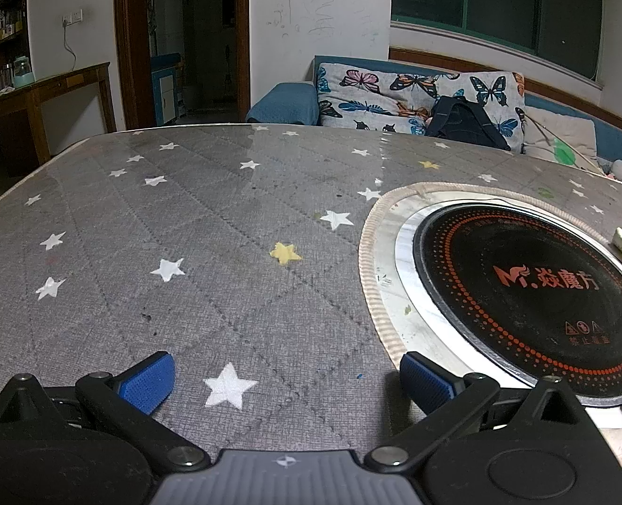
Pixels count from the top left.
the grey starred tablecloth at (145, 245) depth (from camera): 20.2 cm
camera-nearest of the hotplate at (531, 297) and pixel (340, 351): pixel (340, 351)
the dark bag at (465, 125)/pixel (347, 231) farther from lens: the dark bag at (465, 125)
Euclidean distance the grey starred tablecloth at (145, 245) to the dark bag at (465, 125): 158.6 cm
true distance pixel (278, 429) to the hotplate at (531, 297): 18.2 cm
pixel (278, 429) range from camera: 11.4 cm
